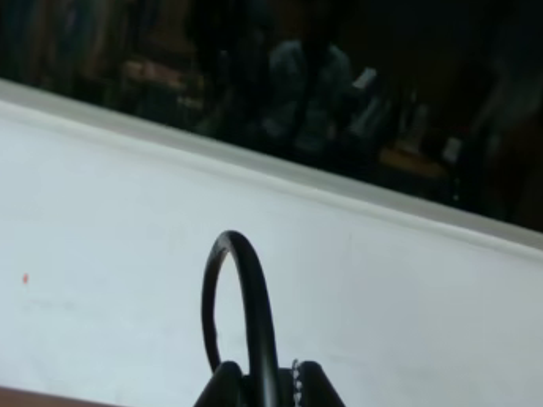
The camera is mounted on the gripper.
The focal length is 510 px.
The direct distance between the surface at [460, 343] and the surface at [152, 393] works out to 43.1 cm.
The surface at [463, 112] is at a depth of 69.6 cm.
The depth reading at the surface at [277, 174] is 59.8 cm.
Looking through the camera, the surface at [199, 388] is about 69.4 cm away.
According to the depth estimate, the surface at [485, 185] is 74.0 cm from the camera.
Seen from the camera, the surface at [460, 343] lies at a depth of 71.7 cm.
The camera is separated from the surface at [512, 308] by 70.6 cm.
